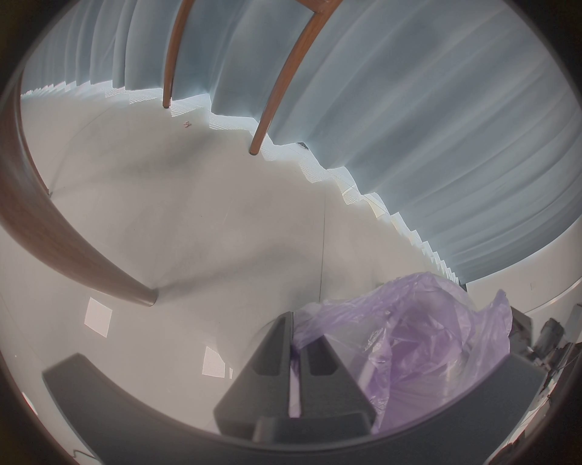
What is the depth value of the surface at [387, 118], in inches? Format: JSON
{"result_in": 13.4}
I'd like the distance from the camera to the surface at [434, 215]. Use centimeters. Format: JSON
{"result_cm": 58.9}
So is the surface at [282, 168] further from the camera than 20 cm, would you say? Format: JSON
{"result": true}
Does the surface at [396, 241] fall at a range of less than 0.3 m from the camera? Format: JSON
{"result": false}
